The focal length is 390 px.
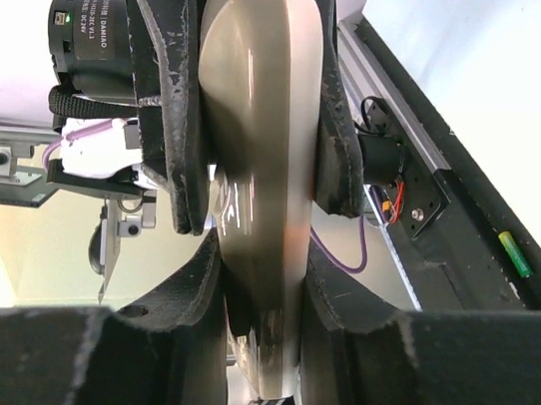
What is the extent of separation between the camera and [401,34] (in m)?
0.508

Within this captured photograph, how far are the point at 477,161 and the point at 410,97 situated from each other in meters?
0.147

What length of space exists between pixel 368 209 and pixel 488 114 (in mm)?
226

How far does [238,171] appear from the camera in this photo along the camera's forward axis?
76 millimetres

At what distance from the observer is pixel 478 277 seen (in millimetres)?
379

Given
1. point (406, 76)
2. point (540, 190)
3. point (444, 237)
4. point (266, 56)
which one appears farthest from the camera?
point (406, 76)

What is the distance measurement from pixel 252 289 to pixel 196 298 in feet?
0.049

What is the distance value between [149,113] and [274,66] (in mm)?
83

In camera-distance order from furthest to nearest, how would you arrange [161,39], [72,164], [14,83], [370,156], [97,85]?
1. [14,83]
2. [370,156]
3. [72,164]
4. [97,85]
5. [161,39]

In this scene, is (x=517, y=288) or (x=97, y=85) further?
(x=517, y=288)

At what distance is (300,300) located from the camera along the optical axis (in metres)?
0.080

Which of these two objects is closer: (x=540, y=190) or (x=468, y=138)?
(x=540, y=190)

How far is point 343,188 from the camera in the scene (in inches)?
2.75

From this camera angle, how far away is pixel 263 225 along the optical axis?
8.1cm

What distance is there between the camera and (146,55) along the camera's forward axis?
129 mm

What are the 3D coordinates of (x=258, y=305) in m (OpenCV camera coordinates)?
(-0.003, 0.021, 0.079)

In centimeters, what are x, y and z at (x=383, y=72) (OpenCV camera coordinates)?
(16.4, -18.8, 55.7)

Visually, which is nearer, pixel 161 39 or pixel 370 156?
pixel 161 39

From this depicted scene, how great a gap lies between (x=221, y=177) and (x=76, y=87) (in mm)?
170

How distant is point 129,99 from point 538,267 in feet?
1.138

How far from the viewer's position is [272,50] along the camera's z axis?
0.061m

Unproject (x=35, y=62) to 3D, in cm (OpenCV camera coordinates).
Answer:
(-38.7, -23.1, 62.7)

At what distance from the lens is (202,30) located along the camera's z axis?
0.084 m
